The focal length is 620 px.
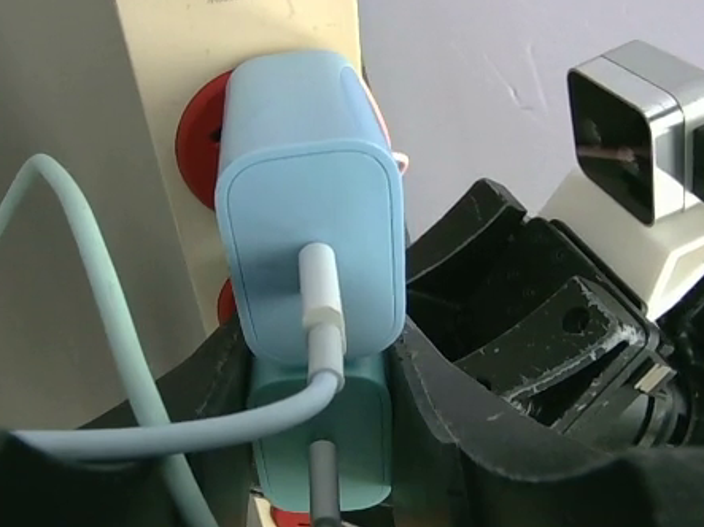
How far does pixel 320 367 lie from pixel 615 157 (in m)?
0.14

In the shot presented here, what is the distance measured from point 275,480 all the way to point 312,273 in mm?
52

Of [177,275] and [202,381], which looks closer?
[202,381]

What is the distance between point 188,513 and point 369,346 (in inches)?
1.85

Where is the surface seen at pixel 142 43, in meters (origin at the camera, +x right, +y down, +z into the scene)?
(-0.043, -0.045, 0.122)

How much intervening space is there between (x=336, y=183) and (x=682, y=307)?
192 mm

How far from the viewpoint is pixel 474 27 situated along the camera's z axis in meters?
0.58

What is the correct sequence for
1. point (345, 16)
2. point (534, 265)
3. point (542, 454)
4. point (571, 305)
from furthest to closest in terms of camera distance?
point (534, 265) → point (571, 305) → point (345, 16) → point (542, 454)

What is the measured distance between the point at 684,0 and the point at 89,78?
46.6 centimetres

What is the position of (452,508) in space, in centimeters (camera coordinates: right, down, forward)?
(1.1, 2.8, 7.2)

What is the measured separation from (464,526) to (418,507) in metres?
0.03

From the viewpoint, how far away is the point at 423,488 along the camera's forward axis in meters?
0.09

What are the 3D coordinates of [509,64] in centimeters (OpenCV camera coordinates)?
(14.4, -18.4, 57.5)

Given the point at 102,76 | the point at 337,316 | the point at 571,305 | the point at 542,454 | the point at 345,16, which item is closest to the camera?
the point at 542,454

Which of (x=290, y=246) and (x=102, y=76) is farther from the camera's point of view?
(x=102, y=76)

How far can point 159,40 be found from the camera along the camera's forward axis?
0.12 meters

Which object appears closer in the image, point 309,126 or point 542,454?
point 542,454

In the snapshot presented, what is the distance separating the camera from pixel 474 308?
8.82 inches

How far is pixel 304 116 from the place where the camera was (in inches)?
3.94

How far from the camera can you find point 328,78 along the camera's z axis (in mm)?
112

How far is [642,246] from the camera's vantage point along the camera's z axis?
18.7 centimetres

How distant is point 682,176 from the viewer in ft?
0.57

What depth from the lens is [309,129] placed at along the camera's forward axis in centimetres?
9.6
